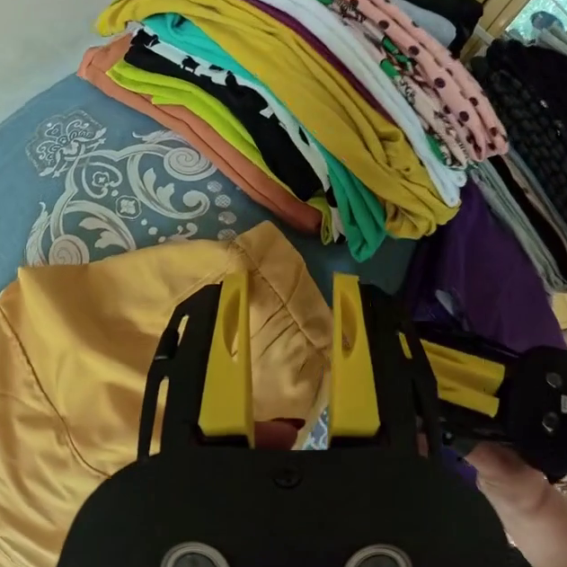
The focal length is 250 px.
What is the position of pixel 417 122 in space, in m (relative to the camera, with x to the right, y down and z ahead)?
(0.078, -0.094, 0.117)

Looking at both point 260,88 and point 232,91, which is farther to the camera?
point 232,91

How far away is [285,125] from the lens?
153mm

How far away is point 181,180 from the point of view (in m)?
0.218

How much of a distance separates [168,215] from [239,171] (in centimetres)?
7.4

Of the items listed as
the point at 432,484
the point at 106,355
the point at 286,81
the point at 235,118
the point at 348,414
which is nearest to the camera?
the point at 432,484

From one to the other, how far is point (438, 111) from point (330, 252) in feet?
0.478

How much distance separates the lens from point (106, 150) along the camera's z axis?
20.8cm

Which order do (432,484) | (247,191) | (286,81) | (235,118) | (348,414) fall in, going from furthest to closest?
(247,191) → (235,118) → (286,81) → (348,414) → (432,484)

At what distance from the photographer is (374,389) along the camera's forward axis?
6.9 cm

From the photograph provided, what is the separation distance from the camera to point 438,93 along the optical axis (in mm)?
103

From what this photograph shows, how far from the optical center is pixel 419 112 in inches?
4.48

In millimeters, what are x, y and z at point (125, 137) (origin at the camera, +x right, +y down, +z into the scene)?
(-173, -159, 217)

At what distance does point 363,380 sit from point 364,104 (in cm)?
14.7

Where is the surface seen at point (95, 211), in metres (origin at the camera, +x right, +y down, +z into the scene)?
(-0.173, -0.066, 0.189)

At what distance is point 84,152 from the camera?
0.201 metres

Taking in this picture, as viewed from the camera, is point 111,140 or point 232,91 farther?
point 111,140

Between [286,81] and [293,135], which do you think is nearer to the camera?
[286,81]

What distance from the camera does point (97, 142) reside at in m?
0.208

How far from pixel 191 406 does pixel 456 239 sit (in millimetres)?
272

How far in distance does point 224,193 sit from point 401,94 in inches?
6.60

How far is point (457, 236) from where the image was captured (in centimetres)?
22.4

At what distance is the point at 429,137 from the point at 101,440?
293mm
